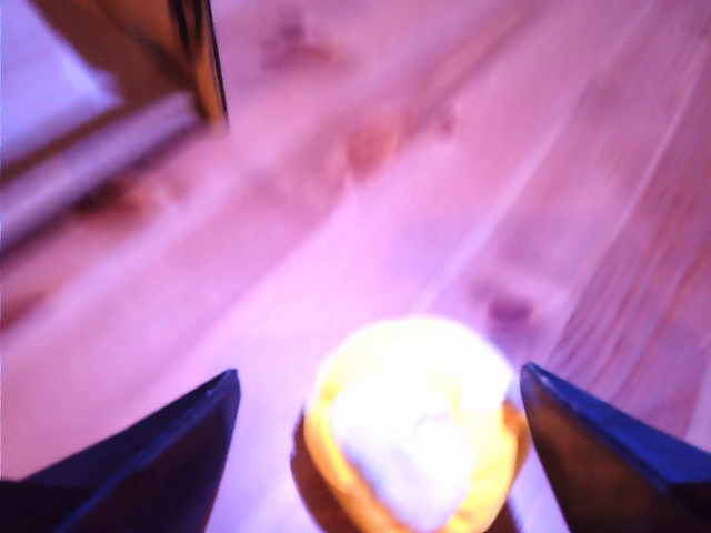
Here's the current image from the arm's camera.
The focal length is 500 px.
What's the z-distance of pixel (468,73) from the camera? 10.4 inches
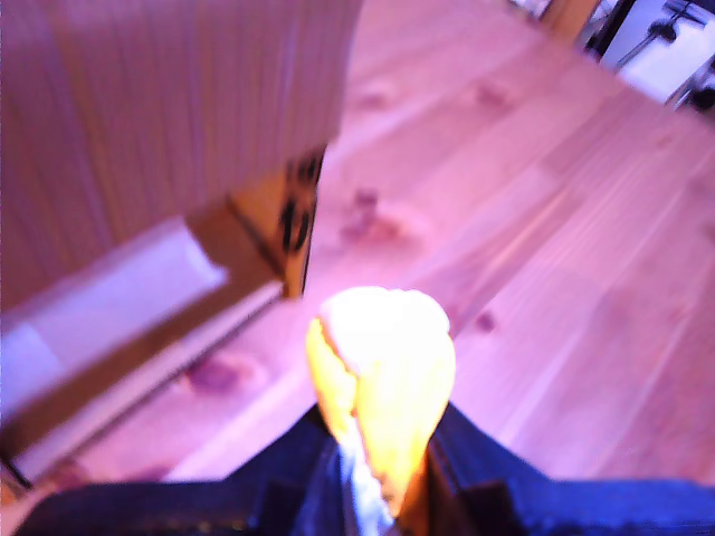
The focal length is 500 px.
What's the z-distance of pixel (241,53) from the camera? 5.3 inches
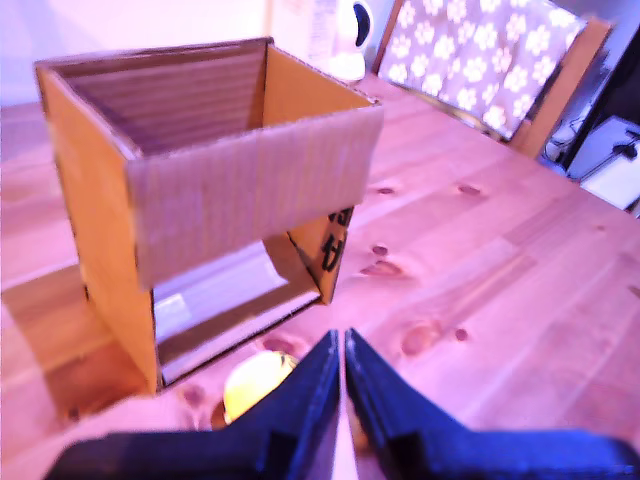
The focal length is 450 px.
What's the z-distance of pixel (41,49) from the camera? 20.0 inches
